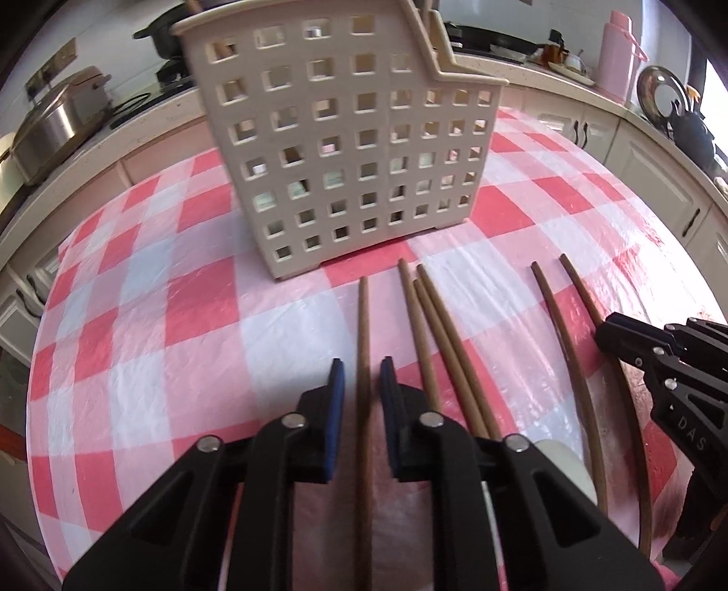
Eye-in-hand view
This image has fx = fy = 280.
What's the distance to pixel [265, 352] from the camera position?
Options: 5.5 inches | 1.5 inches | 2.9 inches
5.5 inches
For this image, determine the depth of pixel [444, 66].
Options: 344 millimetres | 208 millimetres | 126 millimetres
126 millimetres
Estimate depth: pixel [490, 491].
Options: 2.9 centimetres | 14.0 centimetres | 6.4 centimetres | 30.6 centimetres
6.4 centimetres
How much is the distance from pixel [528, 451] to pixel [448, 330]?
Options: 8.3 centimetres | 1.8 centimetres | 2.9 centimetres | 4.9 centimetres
8.3 centimetres
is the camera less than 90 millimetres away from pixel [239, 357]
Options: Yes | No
No
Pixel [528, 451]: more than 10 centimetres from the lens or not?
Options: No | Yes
No
